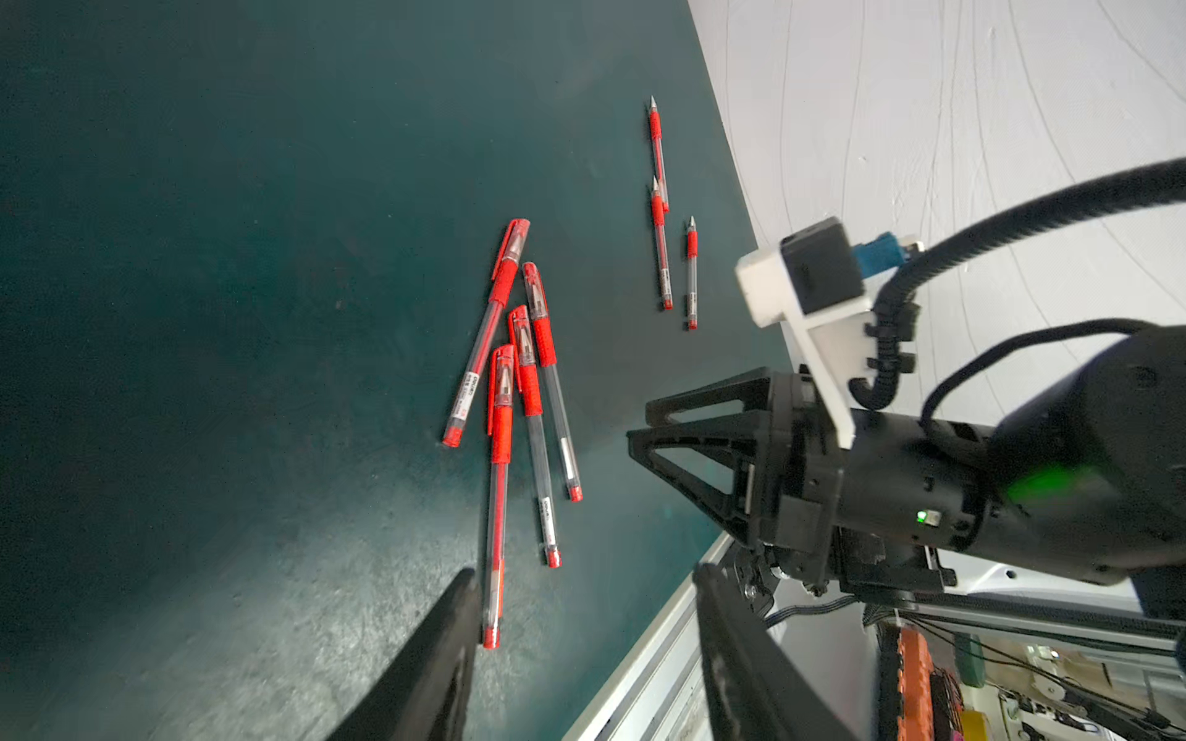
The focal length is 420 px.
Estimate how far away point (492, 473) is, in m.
0.224
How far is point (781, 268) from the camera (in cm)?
16.9
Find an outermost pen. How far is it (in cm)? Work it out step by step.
Position in the image: (537, 304)
Endpoints: (529, 263), (574, 501)
Size in pixels = √((574 − 529)² + (501 − 263)²) = 242 px
Physical size ≈ 14.5 cm
Distance from the camera = focal length × physical size / size in pixels = 420 × 14.5 / 242 = 25.2 cm
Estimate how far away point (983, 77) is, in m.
0.489
